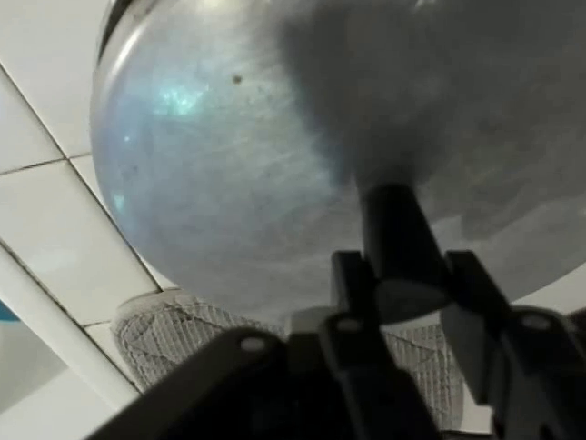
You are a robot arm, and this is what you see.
more distant: the lid at (239,156) or pixel (72,244) ... Pixel (72,244).
depth at pixel (575,402) ... 97 mm.
pixel (569,435) distance from viewpoint ... 90 mm.
pixel (72,244)–pixel (144,57) distance ... 179 mm.
closer to viewer pixel (144,57) vs pixel (273,297) ... Pixel (144,57).
less depth (pixel (396,28) vs pixel (233,149)) ... Pixel (396,28).
